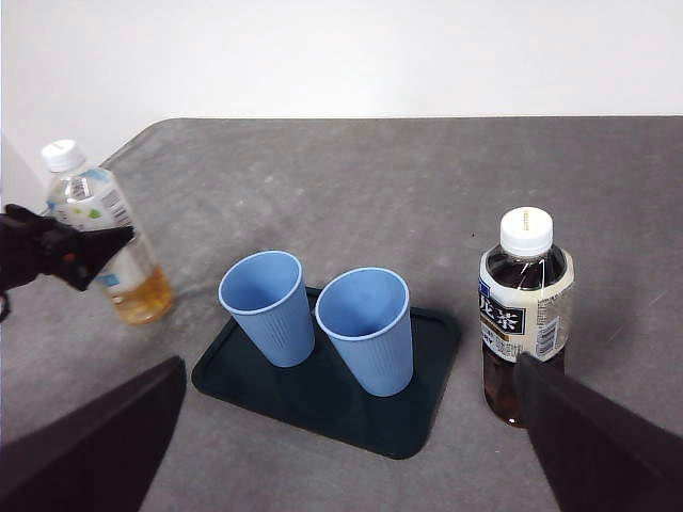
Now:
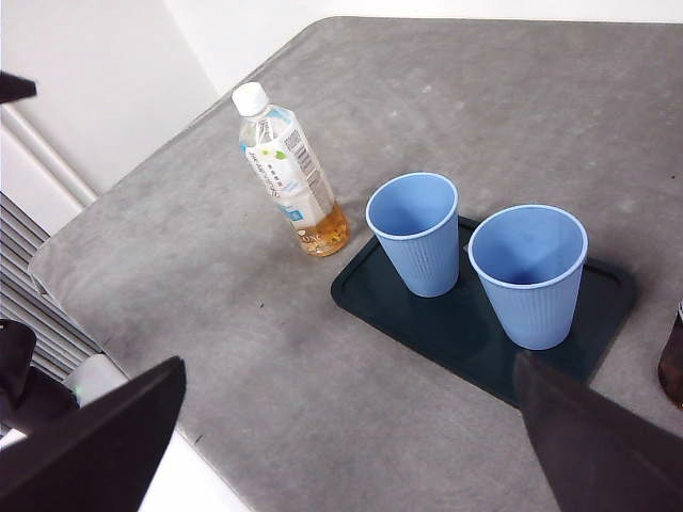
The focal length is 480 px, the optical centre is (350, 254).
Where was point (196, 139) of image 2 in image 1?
hidden
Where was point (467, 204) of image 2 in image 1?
[315, 276]
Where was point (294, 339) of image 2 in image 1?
hidden
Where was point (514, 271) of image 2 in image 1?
[359, 326]
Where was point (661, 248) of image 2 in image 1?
[472, 292]
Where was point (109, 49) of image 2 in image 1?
out of view
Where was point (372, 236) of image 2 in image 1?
[229, 316]
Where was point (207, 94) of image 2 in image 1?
[39, 198]
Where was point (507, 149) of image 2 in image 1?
[344, 225]
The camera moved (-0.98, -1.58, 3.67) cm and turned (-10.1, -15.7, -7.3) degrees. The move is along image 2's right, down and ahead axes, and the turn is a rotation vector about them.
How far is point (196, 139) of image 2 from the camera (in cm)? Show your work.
Same point in image 1: hidden, so can't triangulate
Estimated depth ≈ 87.9 cm
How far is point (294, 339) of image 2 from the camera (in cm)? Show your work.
Same point in image 1: hidden, so can't triangulate
Estimated depth ≈ 51.5 cm
